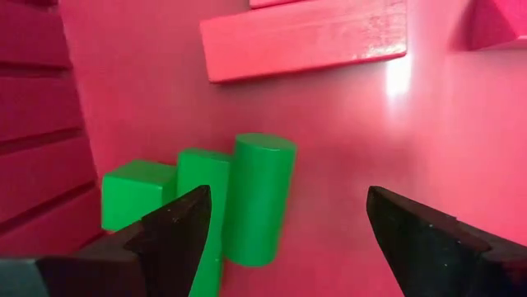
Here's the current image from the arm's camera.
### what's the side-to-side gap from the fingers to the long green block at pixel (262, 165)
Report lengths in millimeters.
Maybe 12 mm left.

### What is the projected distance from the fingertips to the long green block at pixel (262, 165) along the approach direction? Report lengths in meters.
Still 0.009 m.

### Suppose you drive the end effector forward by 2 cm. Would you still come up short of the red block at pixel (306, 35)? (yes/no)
Yes

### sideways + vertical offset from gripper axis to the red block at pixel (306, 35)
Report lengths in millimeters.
Move 8 mm right and 63 mm up.

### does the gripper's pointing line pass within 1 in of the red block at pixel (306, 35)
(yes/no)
No

